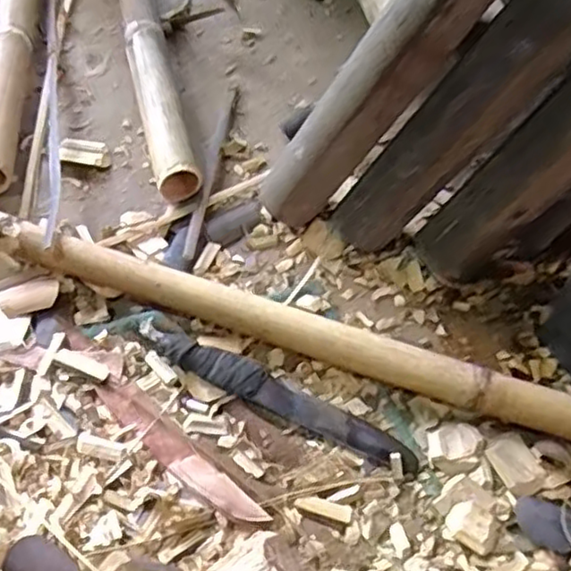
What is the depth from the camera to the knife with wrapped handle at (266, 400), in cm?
63.0
